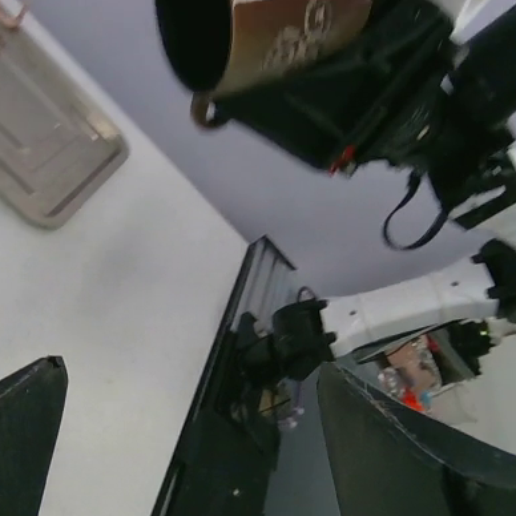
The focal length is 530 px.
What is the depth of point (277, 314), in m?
0.687
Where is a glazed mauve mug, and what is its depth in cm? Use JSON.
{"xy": [218, 37], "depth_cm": 23.5}
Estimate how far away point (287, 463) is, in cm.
72.5
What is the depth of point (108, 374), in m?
0.570
